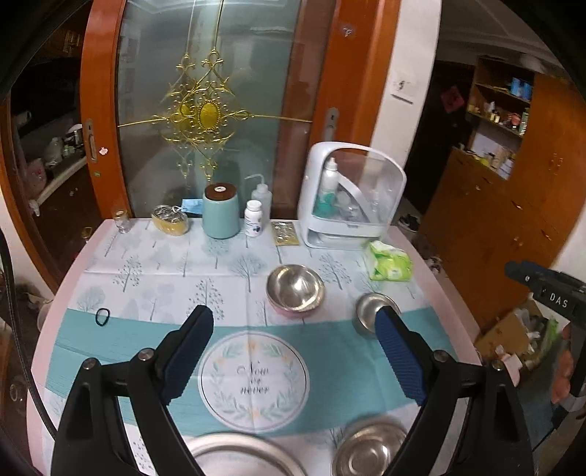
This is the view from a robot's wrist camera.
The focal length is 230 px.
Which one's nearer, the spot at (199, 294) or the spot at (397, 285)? the spot at (199, 294)
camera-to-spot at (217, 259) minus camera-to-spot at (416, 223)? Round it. -172 cm
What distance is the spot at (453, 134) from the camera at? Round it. 190 cm
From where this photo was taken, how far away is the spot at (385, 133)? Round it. 59 cm
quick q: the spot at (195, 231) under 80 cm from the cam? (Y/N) Y
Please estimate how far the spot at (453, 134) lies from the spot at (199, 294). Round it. 295 cm
